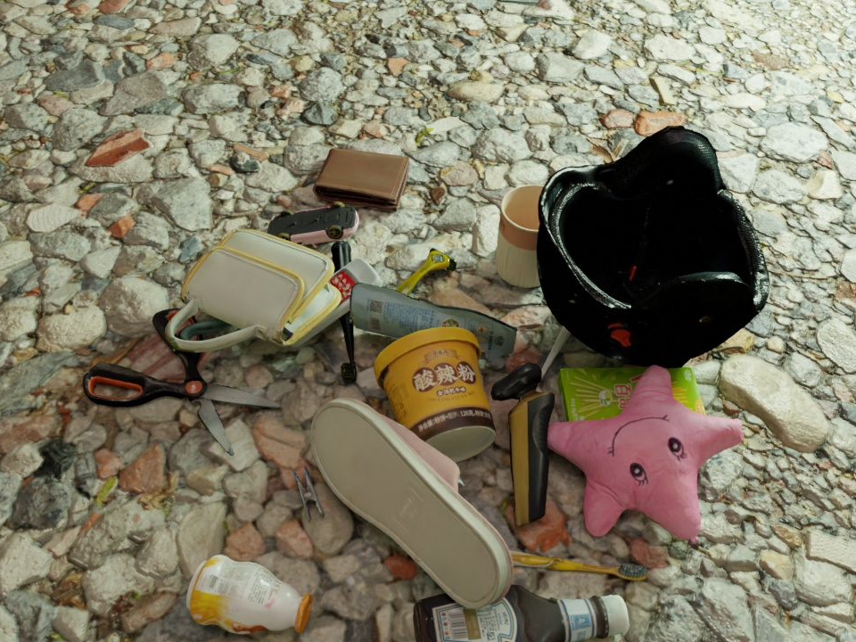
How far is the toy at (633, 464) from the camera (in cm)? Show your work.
Edges: (547, 438), (743, 438)
Actual size across the view ≈ 20.2 cm
Size in the image = 743 − 547 = 196 px
Focal length ≈ 820 px
Distance from the camera = focal length × actual size / size in the image = 820 × 20.2 / 196 = 84.5 cm
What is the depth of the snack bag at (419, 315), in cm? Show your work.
Edges: (350, 300), (513, 348)
Actual size across the view ≈ 19.4 cm
Size in the image = √((513 − 350)² + (348 − 300)²) = 170 px
Distance from the camera = focal length × actual size / size in the image = 820 × 19.4 / 170 = 93.6 cm
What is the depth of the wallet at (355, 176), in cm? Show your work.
Edges: (319, 173), (404, 184)
Actual size across the view ≈ 12.2 cm
Size in the image = √((404 − 319)² + (184 − 173)²) = 86 px
Distance from the camera = focal length × actual size / size in the image = 820 × 12.2 / 86 = 116.3 cm
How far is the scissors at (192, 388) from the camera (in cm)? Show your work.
Edges: (164, 310), (269, 408)
Actual size across the view ≈ 16.4 cm
Size in the image = √((269 − 164)² + (408 − 310)²) = 144 px
Distance from the camera = focal length × actual size / size in the image = 820 × 16.4 / 144 = 93.4 cm
